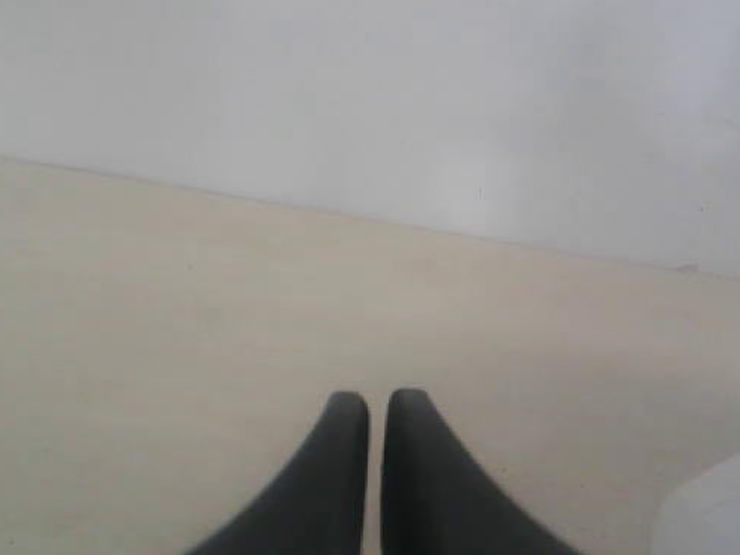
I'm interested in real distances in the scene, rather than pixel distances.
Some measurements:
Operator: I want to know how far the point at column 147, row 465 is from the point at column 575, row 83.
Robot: Looks like 477 mm.
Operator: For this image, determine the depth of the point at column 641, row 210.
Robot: Maybe 711 mm.
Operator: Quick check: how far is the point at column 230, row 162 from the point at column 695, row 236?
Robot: Somewhere around 456 mm.
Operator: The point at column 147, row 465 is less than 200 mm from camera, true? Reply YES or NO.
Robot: NO
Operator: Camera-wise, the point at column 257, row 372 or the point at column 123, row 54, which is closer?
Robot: Closer: the point at column 257, row 372
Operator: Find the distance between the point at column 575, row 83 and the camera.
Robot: Around 650 mm.
